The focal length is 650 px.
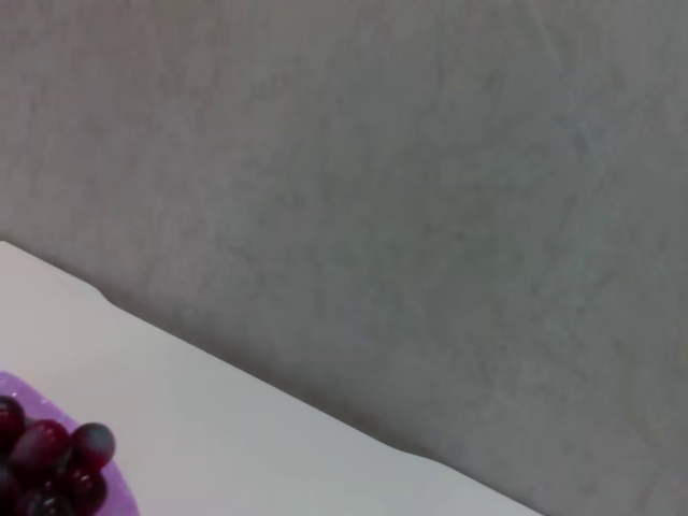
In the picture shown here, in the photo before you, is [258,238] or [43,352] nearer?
[43,352]

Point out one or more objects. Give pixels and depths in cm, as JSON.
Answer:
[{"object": "grey wall", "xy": [430, 162], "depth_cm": 59.0}]

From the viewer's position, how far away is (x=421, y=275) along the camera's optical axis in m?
0.595

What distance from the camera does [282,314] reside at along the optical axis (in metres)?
0.648

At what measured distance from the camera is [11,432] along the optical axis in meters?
0.218

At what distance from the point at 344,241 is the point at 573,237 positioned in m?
0.206

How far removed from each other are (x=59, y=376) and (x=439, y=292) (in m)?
0.318

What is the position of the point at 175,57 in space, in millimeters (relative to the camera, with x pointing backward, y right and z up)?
(-678, -181, 209)

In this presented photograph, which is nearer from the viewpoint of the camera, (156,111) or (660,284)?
(660,284)

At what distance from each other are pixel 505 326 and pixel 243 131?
0.318 m

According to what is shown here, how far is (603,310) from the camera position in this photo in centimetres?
54.3

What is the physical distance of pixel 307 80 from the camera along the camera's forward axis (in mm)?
629

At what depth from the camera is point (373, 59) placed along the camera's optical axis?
1.989ft

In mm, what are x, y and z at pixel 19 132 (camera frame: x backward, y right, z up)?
(-754, -379, 145)

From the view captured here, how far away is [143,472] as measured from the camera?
40.6 cm

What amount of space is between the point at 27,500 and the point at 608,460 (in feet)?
1.551

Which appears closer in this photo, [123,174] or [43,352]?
[43,352]

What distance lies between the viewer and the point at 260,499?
0.429 meters
